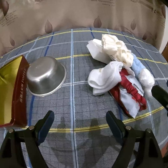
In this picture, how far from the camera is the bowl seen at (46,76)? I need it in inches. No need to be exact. 7 inches
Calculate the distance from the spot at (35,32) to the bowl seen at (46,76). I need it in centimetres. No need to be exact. 40 centimetres
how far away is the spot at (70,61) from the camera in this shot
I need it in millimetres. 242 millimetres
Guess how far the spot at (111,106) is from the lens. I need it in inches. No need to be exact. 6 inches
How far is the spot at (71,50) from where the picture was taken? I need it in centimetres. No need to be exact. 28 centimetres
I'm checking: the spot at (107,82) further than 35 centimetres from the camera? nope
